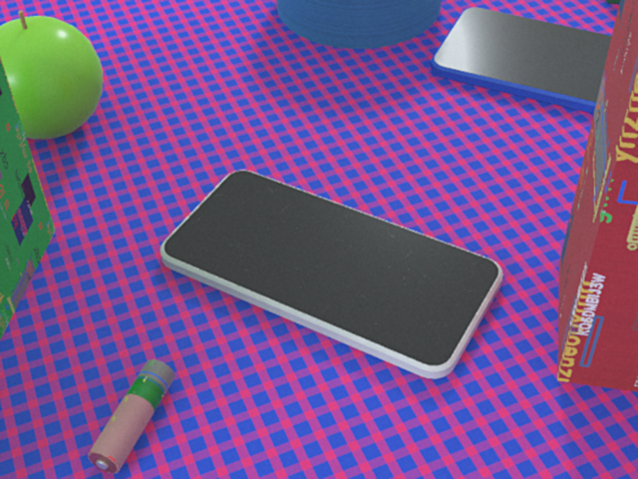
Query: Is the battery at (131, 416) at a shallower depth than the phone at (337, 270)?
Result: yes
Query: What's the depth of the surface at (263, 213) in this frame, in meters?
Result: 0.474 m
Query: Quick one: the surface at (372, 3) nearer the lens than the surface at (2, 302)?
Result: no
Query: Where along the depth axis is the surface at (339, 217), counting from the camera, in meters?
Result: 0.471 m
